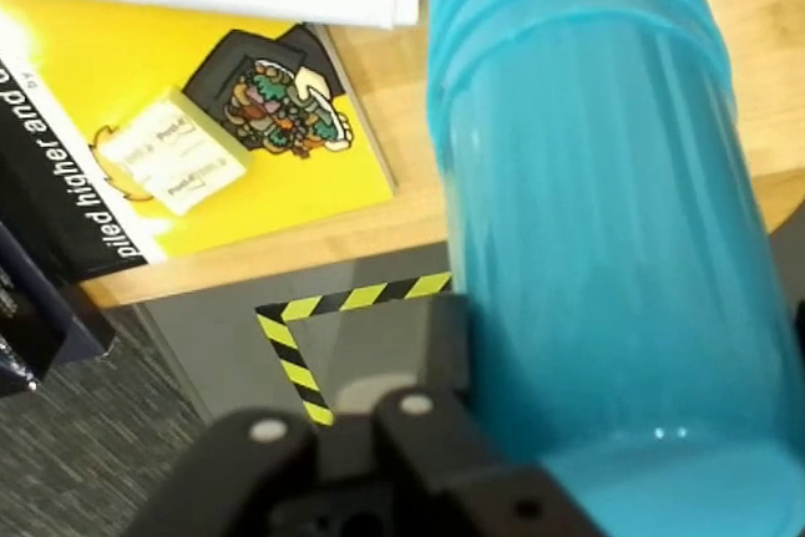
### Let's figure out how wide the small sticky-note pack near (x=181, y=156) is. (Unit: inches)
It's about 2.0 inches across.

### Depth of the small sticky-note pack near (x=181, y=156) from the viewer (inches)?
It's about 17.2 inches away.

